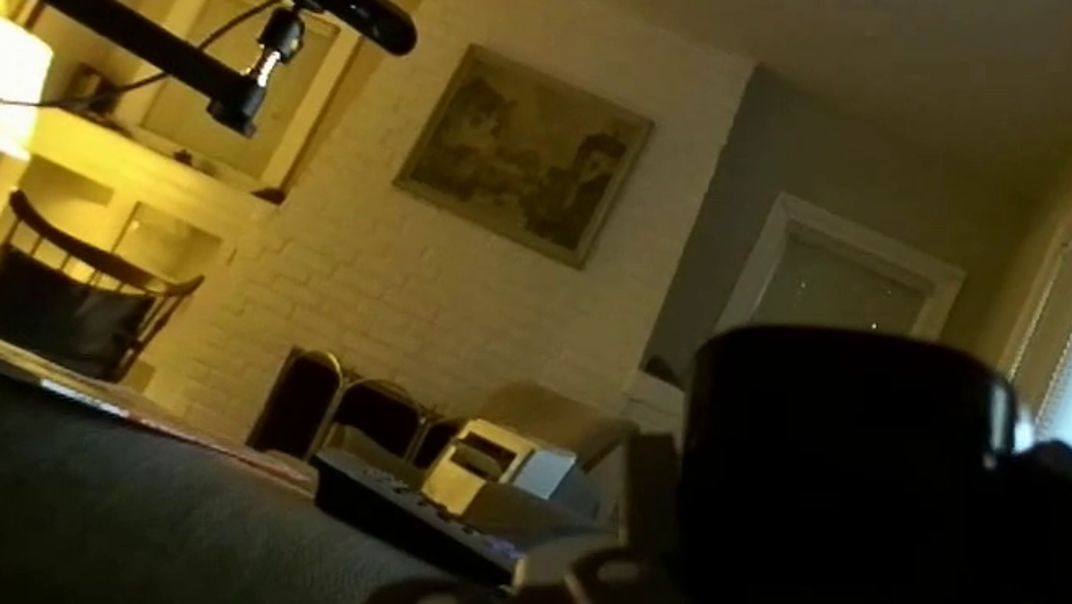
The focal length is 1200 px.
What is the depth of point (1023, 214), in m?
4.14
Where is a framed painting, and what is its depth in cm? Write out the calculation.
Location: (524, 151)
Endpoints: (435, 112), (616, 197)
Apparent span = √((616 − 435)² + (197 − 112)²) = 200 px
Actual span ≈ 69.0 cm
Distance = focal length × actual span / apparent span = 1200 × 69.0 / 200 = 414.0 cm
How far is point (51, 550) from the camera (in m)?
0.52
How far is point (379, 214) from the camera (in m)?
4.06
